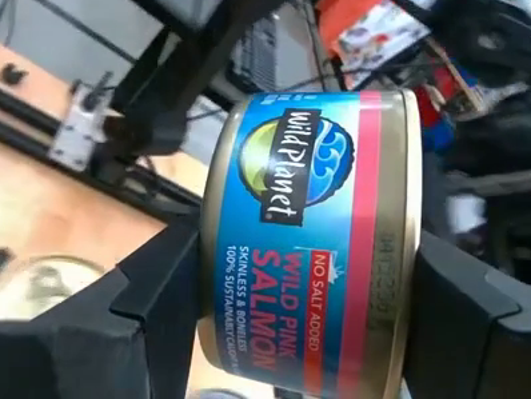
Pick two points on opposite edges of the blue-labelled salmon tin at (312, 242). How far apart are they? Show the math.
Actual span ≈ 4.4 cm
Edge pixels: (200, 239), (418, 246)
Span in the image = √((418 − 200)² + (246 − 239)²) = 218 px
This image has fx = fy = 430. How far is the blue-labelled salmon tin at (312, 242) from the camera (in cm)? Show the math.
Depth = focal length × actual span / span in the image = 430 × 4.4 / 218 = 8.7 cm
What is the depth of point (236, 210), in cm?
9.2
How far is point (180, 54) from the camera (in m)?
0.533
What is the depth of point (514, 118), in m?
0.263
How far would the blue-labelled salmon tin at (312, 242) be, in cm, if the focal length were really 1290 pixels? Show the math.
Depth = focal length × actual span / span in the image = 1290 × 4.4 / 218 = 26.0 cm
